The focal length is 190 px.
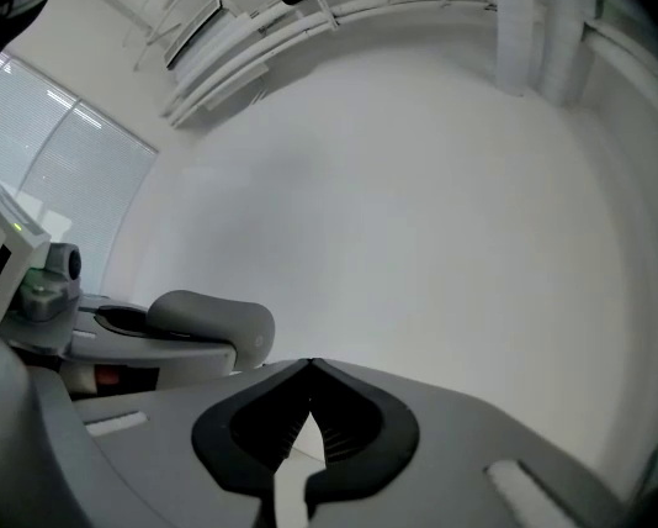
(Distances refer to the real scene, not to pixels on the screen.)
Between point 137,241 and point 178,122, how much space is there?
4.473ft

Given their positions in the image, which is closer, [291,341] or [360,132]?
[291,341]

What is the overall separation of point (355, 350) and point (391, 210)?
14.18 inches

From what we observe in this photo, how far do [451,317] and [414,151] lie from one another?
0.474 m

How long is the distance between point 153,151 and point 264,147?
5.415 ft

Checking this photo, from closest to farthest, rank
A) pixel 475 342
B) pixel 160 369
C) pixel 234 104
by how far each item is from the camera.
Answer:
pixel 160 369
pixel 475 342
pixel 234 104

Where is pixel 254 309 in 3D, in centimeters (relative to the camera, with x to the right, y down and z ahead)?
(-6.1, 3.7, 14.2)

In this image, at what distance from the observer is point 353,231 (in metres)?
0.500

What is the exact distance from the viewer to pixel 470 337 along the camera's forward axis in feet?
1.057

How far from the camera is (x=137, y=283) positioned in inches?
44.99

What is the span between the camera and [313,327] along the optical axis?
457mm

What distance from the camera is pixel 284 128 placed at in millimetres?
830

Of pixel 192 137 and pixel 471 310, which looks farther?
pixel 192 137

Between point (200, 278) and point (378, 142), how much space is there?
89.4 cm

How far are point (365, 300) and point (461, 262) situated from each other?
234 mm

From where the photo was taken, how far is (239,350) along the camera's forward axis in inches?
4.77

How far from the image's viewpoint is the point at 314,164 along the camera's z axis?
2.105 ft

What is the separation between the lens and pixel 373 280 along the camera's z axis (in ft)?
1.438

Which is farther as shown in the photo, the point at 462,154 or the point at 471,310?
the point at 462,154

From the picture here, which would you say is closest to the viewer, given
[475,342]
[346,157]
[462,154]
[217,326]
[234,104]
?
[217,326]

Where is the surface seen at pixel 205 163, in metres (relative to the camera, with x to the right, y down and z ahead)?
(-0.952, -0.800, 1.174)

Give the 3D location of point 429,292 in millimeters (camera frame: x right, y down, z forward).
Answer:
(219, 62, 383)

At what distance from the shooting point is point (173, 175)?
4.938 feet
